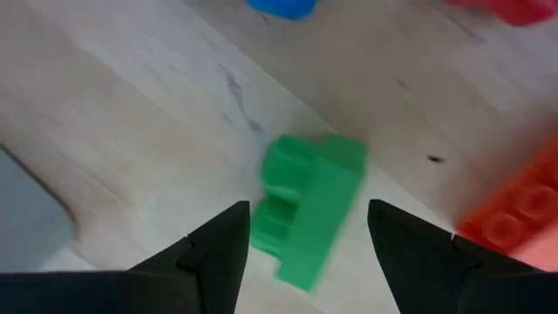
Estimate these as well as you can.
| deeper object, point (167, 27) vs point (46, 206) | point (46, 206) |
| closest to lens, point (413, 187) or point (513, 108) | point (513, 108) |
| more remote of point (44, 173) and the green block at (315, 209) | point (44, 173) |
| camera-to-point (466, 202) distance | 13cm |
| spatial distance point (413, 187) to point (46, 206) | 21cm |
